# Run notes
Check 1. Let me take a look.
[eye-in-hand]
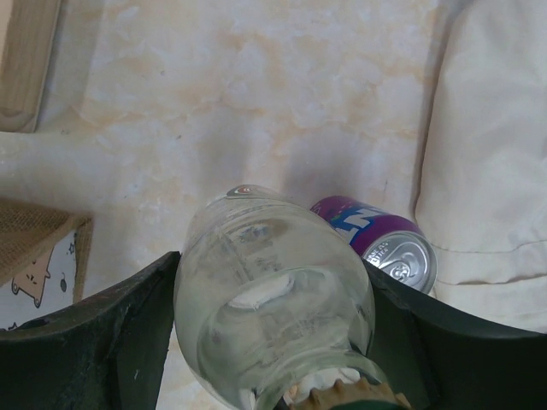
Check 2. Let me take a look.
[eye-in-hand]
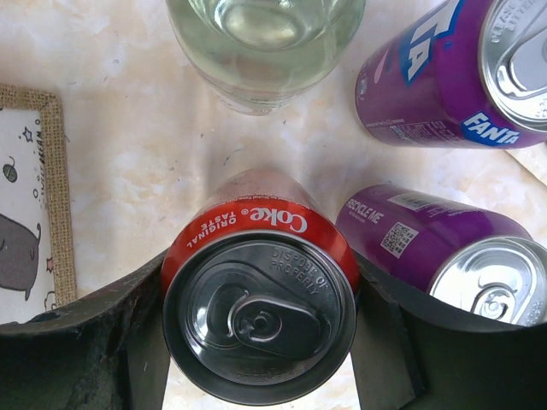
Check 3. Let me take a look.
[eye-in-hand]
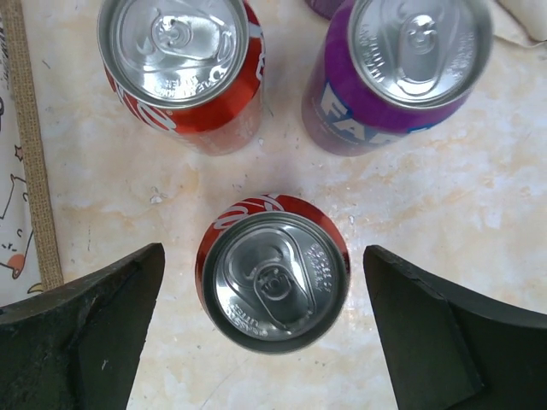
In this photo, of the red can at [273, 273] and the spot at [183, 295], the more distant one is the spot at [183, 295].
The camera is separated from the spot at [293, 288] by 12.0 centimetres.
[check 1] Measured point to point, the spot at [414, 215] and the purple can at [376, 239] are 14.9 centimetres apart.
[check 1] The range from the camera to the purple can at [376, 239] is 20.0 centimetres.
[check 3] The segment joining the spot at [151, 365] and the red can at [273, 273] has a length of 17.4 centimetres.
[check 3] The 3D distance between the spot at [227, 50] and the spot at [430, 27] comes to 7.5 centimetres.
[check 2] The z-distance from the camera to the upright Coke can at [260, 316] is 9.1 centimetres.
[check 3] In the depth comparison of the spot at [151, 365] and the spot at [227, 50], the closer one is the spot at [227, 50].
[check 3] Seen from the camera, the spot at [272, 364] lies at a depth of 24.1 centimetres.
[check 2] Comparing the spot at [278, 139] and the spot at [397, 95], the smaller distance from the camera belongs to the spot at [397, 95].
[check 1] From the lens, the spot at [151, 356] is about 9.9 centimetres away.
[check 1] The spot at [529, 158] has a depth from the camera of 28.3 centimetres.
